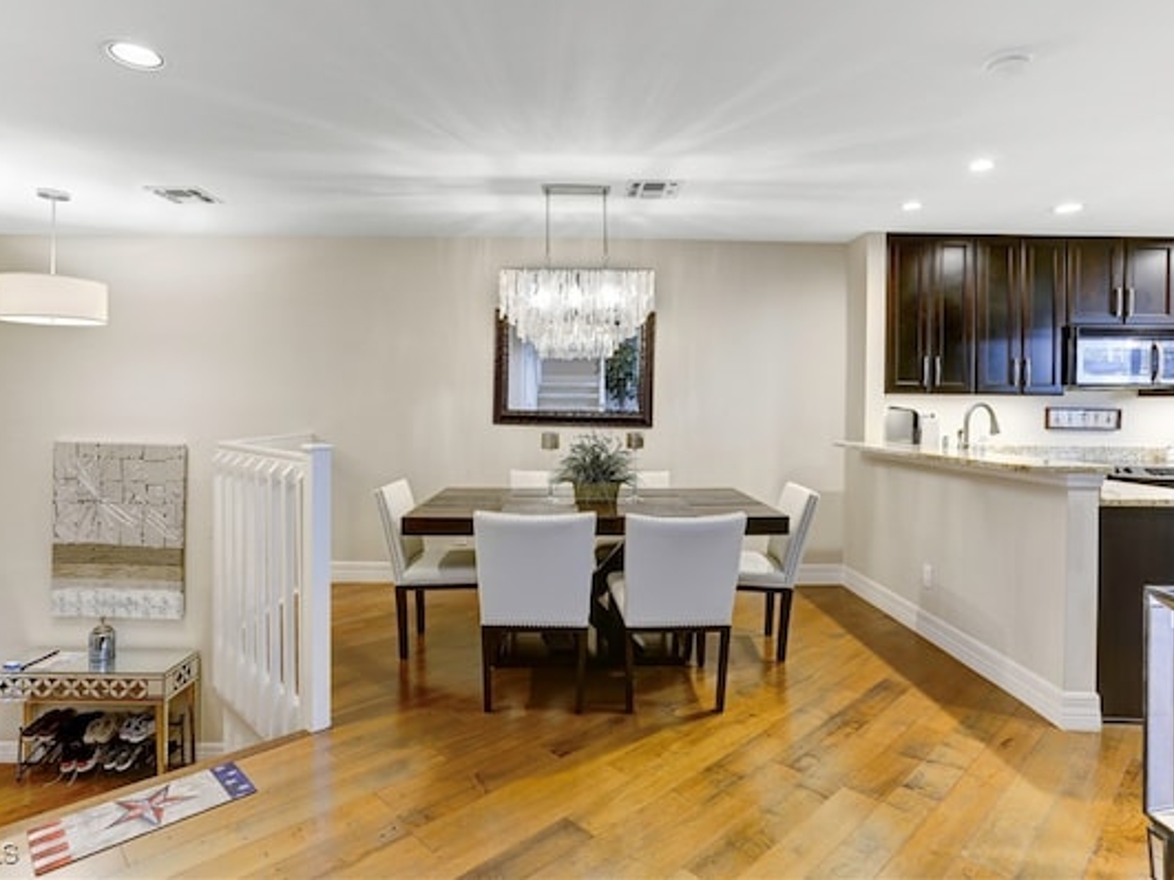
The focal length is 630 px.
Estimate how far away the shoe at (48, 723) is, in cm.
431.6
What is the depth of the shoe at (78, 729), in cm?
437.5
